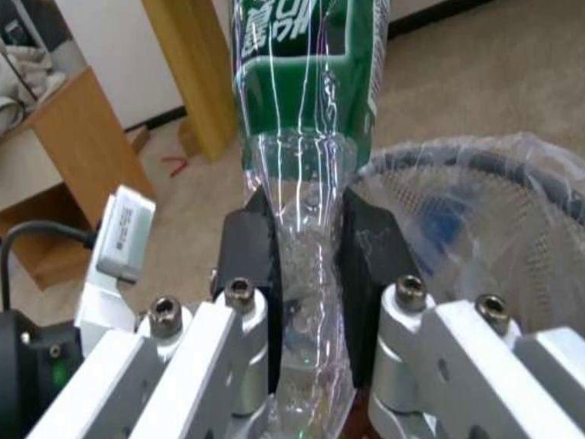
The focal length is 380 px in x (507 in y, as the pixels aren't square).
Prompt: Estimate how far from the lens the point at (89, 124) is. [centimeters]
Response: approx. 126.9 centimeters

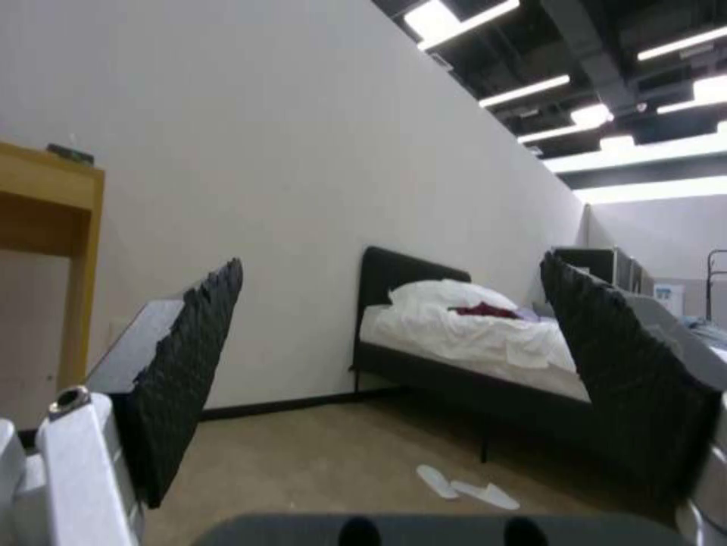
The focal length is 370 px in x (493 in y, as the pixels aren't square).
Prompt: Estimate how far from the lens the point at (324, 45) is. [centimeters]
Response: approx. 221.5 centimeters

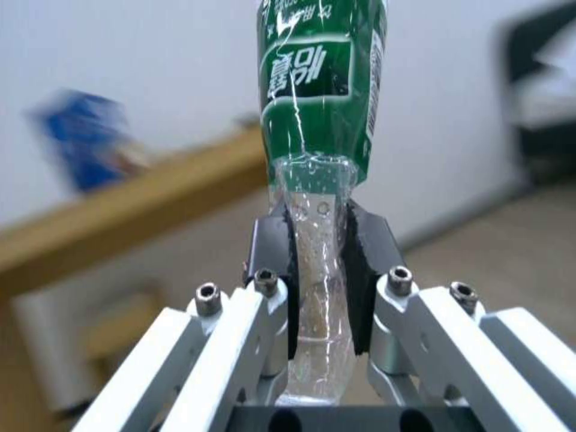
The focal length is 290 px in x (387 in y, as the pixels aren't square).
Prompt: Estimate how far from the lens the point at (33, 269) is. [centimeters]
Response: approx. 138.6 centimeters

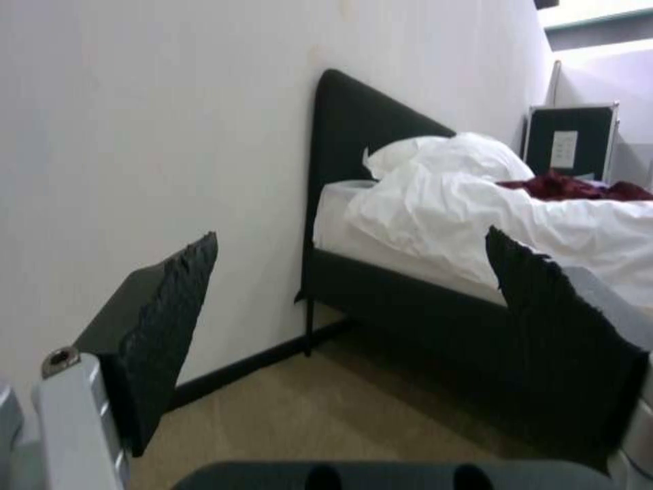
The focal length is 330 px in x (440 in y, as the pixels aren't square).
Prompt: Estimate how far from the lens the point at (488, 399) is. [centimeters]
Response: approx. 108.8 centimeters

